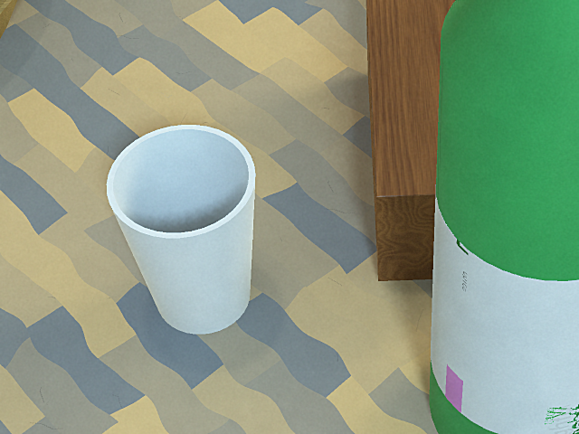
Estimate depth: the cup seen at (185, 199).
~667 mm

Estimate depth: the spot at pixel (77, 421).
~644 mm

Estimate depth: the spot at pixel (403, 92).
~674 mm

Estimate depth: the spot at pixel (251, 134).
~755 mm

